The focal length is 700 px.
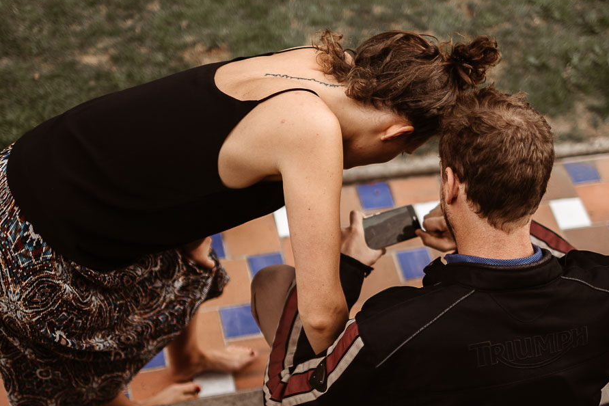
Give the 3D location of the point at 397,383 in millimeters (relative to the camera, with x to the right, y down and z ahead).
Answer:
(242, 469, 1777)

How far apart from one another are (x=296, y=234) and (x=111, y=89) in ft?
9.28

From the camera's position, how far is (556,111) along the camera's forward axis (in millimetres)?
4598

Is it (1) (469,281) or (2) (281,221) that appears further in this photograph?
(2) (281,221)

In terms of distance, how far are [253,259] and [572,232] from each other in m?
1.88

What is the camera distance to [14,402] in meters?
2.72

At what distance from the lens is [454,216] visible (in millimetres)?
1996

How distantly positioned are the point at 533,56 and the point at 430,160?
1.24 meters

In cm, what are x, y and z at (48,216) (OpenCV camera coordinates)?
(-80, 5, 225)

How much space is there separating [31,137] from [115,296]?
61 centimetres

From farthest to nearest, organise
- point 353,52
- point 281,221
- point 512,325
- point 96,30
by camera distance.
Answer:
1. point 96,30
2. point 281,221
3. point 353,52
4. point 512,325

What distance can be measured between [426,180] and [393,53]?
224cm

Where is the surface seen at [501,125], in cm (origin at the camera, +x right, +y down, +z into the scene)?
(54, -21, 191)

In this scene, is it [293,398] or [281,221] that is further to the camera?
[281,221]

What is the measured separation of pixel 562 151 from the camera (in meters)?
4.39

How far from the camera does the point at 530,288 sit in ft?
5.89

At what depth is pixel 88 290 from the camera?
7.97 feet

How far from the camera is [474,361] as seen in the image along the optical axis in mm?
1704

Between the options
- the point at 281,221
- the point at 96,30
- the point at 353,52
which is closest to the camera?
the point at 353,52

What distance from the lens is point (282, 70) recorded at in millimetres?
2142

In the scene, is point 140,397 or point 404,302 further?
point 140,397

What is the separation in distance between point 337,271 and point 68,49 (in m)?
3.32

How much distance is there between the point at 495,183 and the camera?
1.86 m
